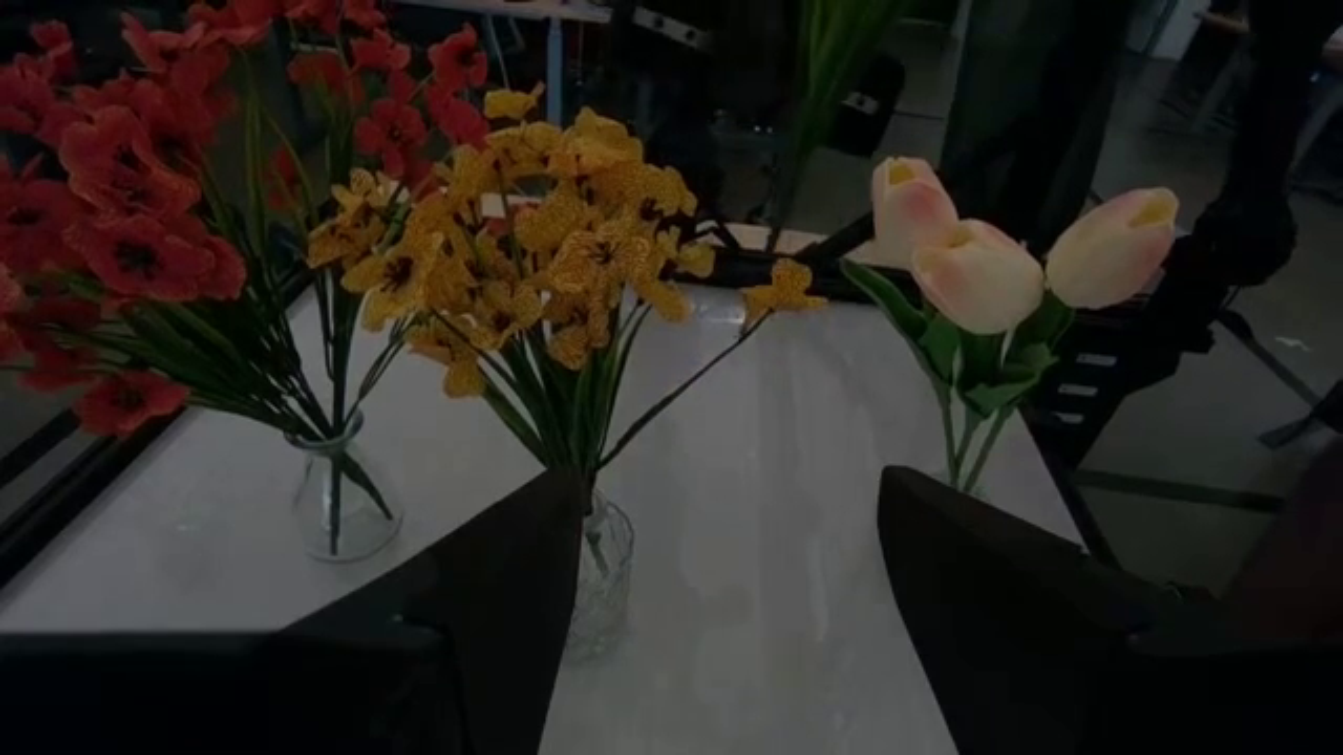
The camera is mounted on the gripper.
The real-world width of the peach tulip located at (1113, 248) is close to 2.9 centimeters.
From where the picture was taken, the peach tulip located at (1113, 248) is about 22.1 centimeters away.
